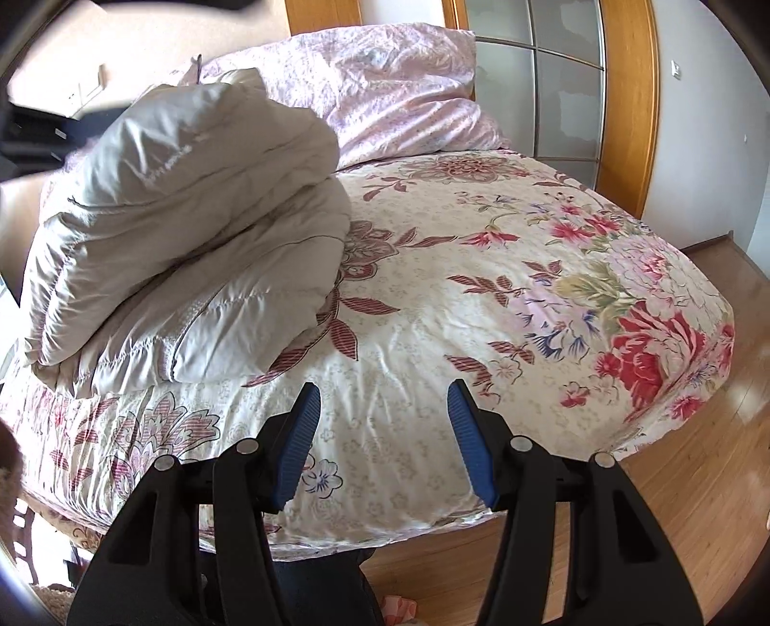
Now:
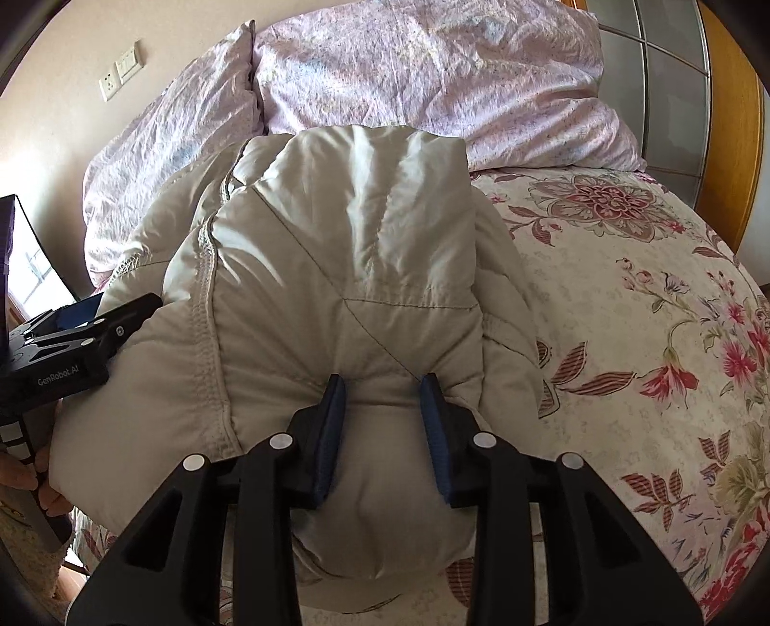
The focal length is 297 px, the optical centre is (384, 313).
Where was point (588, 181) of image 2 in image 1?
[450, 158]
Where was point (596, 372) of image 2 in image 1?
[423, 237]
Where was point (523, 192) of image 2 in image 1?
[394, 170]
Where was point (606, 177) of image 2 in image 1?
[468, 154]
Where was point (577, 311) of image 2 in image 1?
[415, 216]
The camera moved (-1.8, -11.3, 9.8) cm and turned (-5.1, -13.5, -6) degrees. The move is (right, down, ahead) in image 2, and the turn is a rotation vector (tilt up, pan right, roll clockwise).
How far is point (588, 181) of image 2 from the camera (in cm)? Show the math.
Same point in image 1: (450, 158)
Lens distortion: too large to triangulate
Depth: about 28.0 cm
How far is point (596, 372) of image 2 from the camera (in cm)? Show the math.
Same point in image 1: (423, 237)
Lens distortion: too large to triangulate
Depth: about 13.3 cm
